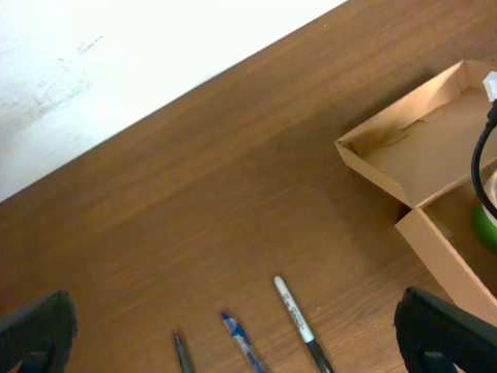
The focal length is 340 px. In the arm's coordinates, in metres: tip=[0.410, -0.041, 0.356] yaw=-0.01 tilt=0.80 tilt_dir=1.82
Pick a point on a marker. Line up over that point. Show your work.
Marker: pixel (298, 321)
Spot straight below the gripper: (307, 298)
Gap right in the picture ≈ -0.012 m
Gap up in the picture ≈ -0.027 m
Picture right, in the arm's axes = (cos(yaw), sin(yaw)) = (cos(-0.01), sin(-0.01)) = (1.000, -0.010)
Picture up, in the arm's axes = (-sin(yaw), cos(yaw)) = (0.010, 1.000)
Move = gap right × picture right + gap up × picture up = -0.012 × (1.000, -0.010) + (-0.027) × (0.010, 1.000) = (-0.012, -0.027) m
New position = tip + move = (0.410, -0.041) + (-0.012, -0.027) = (0.398, -0.068) m
Length of the move = √((-0.012)² + (-0.027)²) = 0.030 m
Already lined up (within 0.02 m)? 0.030 ≥ 0.02, so no
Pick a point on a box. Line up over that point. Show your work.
Box: pixel (407, 149)
Spot straight below the gripper: (307, 298)
Gap right in the picture ≈ 0.130 m
Gap up in the picture ≈ 0.174 m
Picture right, in the arm's axes = (cos(yaw), sin(yaw)) = (cos(-0.01), sin(-0.01)) = (1.000, -0.010)
Picture up, in the arm's axes = (-sin(yaw), cos(yaw)) = (0.010, 1.000)
Move = gap right × picture right + gap up × picture up = 0.130 × (1.000, -0.010) + 0.174 × (0.010, 1.000) = (0.132, 0.173) m
New position = tip + move = (0.410, -0.041) + (0.132, 0.173) = (0.542, 0.132) m
Length of the move = √(0.132² + 0.173²) = 0.218 m
Already lined up (within 0.02 m)? 0.218 ≥ 0.02, so no
